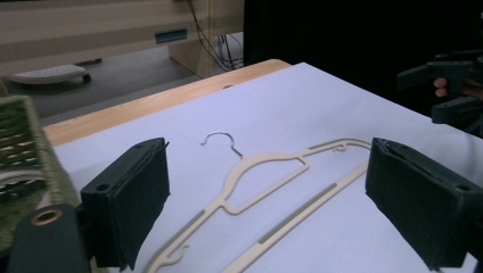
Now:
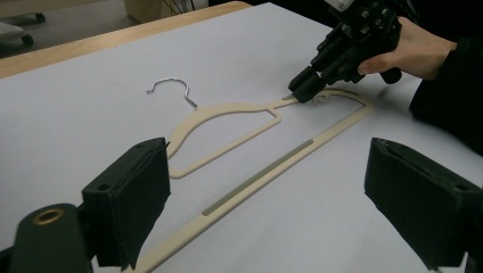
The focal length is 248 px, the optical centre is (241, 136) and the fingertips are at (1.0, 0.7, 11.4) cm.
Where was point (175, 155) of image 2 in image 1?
[231, 196]
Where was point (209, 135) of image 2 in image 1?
[254, 180]
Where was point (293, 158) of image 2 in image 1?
[322, 199]
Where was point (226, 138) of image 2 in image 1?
[267, 182]
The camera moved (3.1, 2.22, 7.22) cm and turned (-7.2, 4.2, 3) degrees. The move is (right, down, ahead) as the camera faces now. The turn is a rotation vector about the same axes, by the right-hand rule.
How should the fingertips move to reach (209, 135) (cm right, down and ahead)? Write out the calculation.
In image 1: (254, 180)
Lens distortion: small
Corrected for the turn = (254, 180) rotated by (7.2, -4.2, -3) degrees = (237, 148)
Parallax in x = 237 - 209 = 28 px
Pixels from centre = 237 - 241 = -4 px
Depth = (focal length * move right - pixels from centre * move ahead) / parallax = (248 * 3.1 - (-4) * 7.22) / 28 = (768.8 - (-28.88)) / 28 = 797.68 / 28 = 28.5 cm
Right of the camera = (x - centre x) * depth / focal length = (209 - 241) * 28.5 / 248 = -3.7 cm
Down from the camera = (y - centre y) * depth / focal length = (135 - 136) * 28.5 / 248 = -0.1 cm
From the fingertips = (right, down, depth) - fingertips = (-3.7, -0.1, 28.5) - (1.0, 0.7, 11.4) = (-4.7, -0.8, 17.1) cm
Is that point where the fingertips would close? no
